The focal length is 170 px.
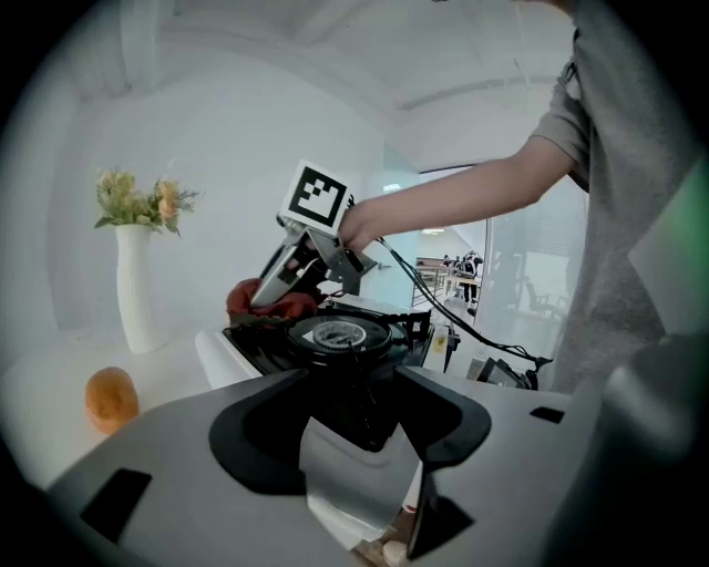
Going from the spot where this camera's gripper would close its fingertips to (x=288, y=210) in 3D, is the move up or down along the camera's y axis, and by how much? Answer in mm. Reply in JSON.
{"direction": "up", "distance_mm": 130}

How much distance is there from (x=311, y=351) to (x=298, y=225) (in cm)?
14.0

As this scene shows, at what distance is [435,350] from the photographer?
17.9 cm

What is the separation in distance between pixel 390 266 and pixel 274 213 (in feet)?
4.26

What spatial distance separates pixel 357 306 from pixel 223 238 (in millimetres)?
880

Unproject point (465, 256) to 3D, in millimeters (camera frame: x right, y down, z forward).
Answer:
(2659, -720, 3494)

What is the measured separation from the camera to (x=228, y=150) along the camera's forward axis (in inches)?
25.44

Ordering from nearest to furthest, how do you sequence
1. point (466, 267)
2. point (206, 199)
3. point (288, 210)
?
1. point (288, 210)
2. point (206, 199)
3. point (466, 267)

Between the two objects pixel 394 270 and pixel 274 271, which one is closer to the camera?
pixel 274 271

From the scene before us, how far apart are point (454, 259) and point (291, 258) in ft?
13.79

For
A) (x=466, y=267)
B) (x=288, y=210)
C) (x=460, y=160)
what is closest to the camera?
(x=288, y=210)

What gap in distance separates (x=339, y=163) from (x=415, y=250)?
155.4 cm

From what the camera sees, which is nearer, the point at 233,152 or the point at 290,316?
the point at 290,316

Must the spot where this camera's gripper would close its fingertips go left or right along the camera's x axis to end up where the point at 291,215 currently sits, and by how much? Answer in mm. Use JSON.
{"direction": "left", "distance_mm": 70}

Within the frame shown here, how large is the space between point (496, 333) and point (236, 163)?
8.838 ft

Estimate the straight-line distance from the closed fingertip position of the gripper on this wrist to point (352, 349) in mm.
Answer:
65

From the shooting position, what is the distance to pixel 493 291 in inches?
59.83

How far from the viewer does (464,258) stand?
11.739ft

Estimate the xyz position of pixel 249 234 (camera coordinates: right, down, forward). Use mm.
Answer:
(-595, -304, 855)

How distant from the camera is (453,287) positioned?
394.3 centimetres

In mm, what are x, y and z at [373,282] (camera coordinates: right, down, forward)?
(212, -39, 1705)

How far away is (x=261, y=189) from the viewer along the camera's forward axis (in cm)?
84.3

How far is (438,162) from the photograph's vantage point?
178.7 cm

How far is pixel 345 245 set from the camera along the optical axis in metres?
0.23

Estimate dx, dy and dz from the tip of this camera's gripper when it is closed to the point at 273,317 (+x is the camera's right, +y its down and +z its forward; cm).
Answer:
(-11.2, -1.4, 9.5)

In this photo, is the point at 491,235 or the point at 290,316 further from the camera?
the point at 491,235

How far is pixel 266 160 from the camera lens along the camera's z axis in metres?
0.81
